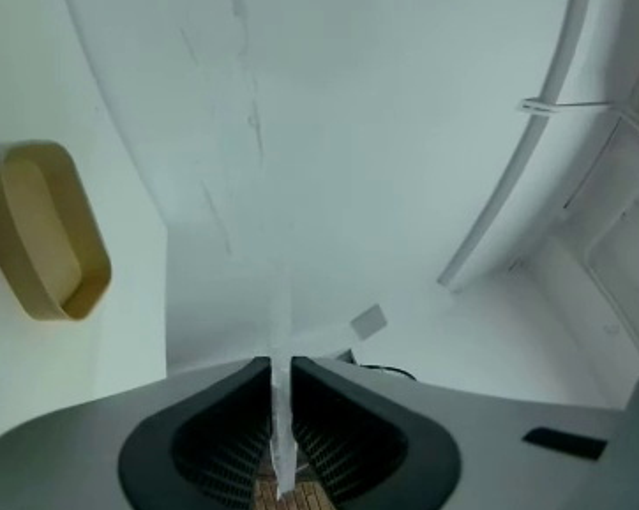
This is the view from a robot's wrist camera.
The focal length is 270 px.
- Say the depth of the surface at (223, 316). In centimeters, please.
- The surface at (223, 316) sits about 106.0 centimeters away.
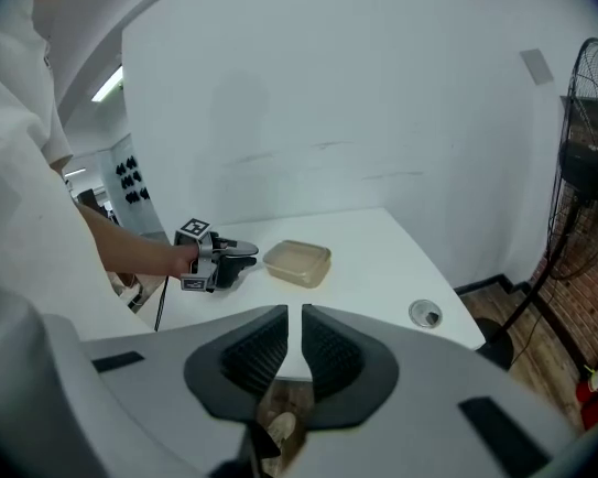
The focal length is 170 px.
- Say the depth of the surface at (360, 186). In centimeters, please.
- The surface at (360, 186) sits about 63.9 centimeters away.
